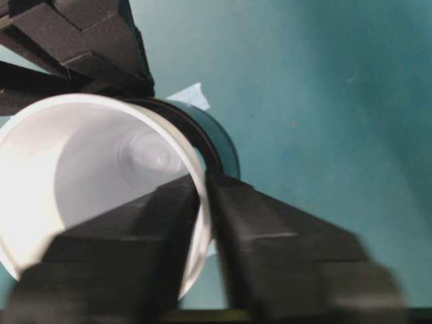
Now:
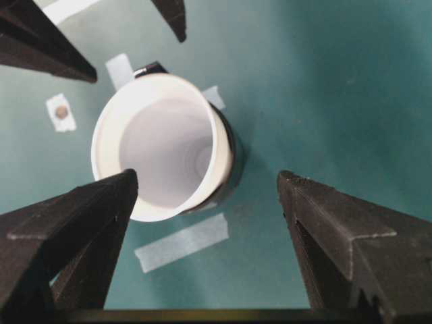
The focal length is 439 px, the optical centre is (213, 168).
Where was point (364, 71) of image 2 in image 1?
[367, 67]
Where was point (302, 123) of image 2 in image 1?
[295, 126]
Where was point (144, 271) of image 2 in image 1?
hidden
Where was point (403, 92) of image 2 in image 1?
[409, 92]
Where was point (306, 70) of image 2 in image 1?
[301, 65]
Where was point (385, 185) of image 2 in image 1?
[386, 196]
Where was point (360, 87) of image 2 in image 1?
[361, 85]
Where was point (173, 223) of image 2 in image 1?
hidden
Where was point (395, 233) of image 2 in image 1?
on the gripper
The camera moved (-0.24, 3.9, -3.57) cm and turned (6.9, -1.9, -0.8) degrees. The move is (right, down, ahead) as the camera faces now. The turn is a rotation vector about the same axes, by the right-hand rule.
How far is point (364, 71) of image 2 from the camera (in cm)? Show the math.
Match in image 1: (367, 67)
Lens distortion: small
Without the rotation = (367, 67) rotated by (-6.9, 1.9, 0.8) degrees = (381, 123)
Parallax in y = 123 - 71 = 52 px
Pixels from centre = 123 - 168 = -45 px
Depth = (focal length * move down - pixels from centre * move ahead) / parallax = (439 * 3.9 - (-45) * (-3.57)) / 52 = (1712.1 - 160.65) / 52 = 1551.45 / 52 = 29.8 cm
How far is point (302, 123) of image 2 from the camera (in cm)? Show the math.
Match in image 1: (295, 126)
Lens distortion: small
Without the rotation = (295, 126) rotated by (-6.9, 1.9, 0.8) degrees = (310, 180)
Parallax in y = 180 - 123 = 57 px
Pixels from centre = 180 - 168 = 12 px
Depth = (focal length * move down - pixels from centre * move ahead) / parallax = (439 * 3.9 - 12 * (-3.57)) / 57 = (1712.1 - (-42.84)) / 57 = 1754.94 / 57 = 30.8 cm
